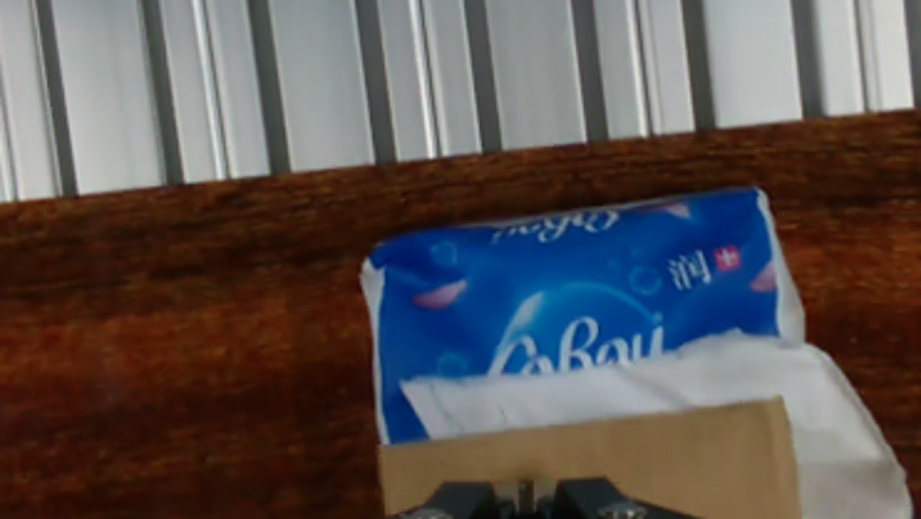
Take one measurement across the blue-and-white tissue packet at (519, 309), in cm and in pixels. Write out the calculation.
Actual size ≈ 13.9 cm
Opposite edges: (376, 347), (777, 241)
Apparent size = √((777 − 376)² + (347 − 241)²) = 415 px
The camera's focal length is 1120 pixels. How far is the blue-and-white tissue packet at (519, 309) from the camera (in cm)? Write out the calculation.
Depth = focal length × actual size ÷ apparent size = 1120 × 13.9 ÷ 415 = 37.5 cm
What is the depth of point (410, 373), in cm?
37.6
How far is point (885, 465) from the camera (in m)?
0.375
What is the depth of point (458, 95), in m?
0.414
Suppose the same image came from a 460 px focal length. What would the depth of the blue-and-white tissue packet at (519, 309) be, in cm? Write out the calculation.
Depth = focal length × actual size ÷ apparent size = 460 × 13.9 ÷ 415 = 15.4 cm
